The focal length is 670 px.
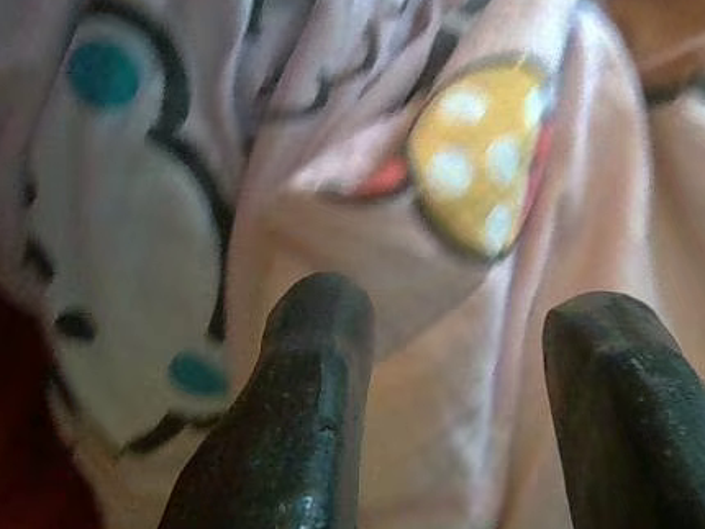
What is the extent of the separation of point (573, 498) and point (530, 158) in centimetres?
12.5

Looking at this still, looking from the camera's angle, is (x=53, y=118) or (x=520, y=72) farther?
(x=53, y=118)

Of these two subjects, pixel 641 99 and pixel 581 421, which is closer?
pixel 581 421

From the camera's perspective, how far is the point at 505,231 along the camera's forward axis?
0.18m

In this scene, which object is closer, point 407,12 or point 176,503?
point 176,503

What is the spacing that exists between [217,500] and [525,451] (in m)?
0.18

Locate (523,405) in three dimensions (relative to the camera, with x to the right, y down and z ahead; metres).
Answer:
(0.059, 0.049, 0.224)

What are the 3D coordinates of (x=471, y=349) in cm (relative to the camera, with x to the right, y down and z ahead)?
(3.5, 2.5, 19.1)

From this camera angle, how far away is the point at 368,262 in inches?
7.19

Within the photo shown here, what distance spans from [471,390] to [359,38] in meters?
0.13

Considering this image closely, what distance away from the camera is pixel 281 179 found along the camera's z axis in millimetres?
223

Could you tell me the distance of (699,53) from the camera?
0.810ft

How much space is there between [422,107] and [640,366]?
13.4 centimetres

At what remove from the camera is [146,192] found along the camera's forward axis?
251 mm

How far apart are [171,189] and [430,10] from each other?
0.373ft

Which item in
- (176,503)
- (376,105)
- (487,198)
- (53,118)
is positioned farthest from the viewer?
(53,118)

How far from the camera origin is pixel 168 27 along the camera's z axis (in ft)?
0.78

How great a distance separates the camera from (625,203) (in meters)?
0.23

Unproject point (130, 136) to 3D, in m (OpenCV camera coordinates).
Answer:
(-0.079, -0.046, 0.246)

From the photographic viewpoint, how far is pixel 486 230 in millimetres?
178

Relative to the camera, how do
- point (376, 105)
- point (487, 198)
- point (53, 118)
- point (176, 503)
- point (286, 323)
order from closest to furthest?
1. point (176, 503)
2. point (286, 323)
3. point (487, 198)
4. point (376, 105)
5. point (53, 118)

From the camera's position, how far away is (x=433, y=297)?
0.603 feet

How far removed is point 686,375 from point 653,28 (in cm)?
23.6
